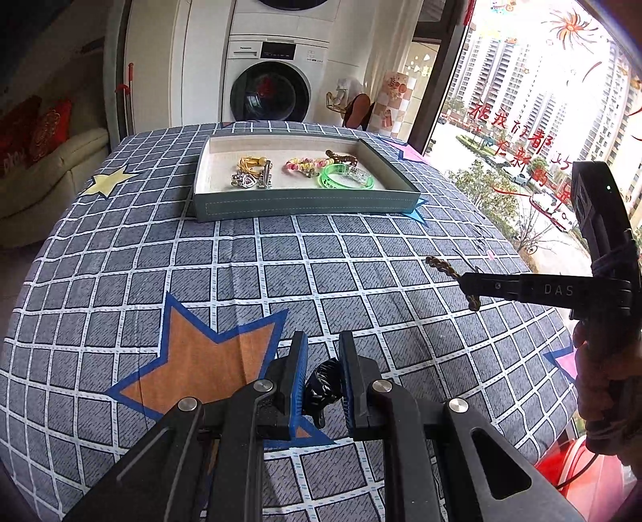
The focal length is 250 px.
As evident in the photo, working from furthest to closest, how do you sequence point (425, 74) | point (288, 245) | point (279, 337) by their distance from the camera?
point (425, 74) > point (288, 245) > point (279, 337)

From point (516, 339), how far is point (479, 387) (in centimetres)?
9.9

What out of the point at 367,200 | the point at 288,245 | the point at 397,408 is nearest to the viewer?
the point at 397,408

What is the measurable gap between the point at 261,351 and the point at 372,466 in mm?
114

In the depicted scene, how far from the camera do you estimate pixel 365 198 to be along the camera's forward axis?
0.29m

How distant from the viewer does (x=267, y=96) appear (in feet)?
3.67

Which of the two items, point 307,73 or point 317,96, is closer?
point 307,73

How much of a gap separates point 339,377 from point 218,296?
127 millimetres

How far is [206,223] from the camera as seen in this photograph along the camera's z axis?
24.7 centimetres

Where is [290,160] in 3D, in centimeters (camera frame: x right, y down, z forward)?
(-5.2, -17.7, 35.2)

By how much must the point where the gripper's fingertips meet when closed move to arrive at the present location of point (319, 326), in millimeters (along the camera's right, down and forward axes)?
(-3, 6, 62)

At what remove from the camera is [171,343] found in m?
0.15

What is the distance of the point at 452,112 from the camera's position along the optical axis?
0.98m

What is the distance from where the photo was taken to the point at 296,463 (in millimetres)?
122

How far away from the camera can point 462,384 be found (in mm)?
177

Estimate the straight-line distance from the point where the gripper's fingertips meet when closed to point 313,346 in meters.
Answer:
0.05

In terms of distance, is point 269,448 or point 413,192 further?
point 413,192

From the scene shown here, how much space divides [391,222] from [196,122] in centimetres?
153.4

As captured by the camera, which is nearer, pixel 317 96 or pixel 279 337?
pixel 279 337

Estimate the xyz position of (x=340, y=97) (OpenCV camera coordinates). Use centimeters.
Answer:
(10.2, -106.4, 120.9)

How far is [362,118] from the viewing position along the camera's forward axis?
1.19 m

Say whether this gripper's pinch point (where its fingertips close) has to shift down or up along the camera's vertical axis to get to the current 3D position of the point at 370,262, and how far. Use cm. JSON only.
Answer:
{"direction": "up", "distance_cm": 4.7}

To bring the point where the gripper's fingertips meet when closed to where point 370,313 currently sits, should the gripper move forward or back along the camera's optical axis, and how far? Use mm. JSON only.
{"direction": "forward", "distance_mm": 79}

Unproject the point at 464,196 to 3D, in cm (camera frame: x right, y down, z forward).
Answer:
(30.3, -17.0, 45.5)

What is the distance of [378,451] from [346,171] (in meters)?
0.36

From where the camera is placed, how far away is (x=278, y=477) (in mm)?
113

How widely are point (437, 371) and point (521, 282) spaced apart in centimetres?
10.2
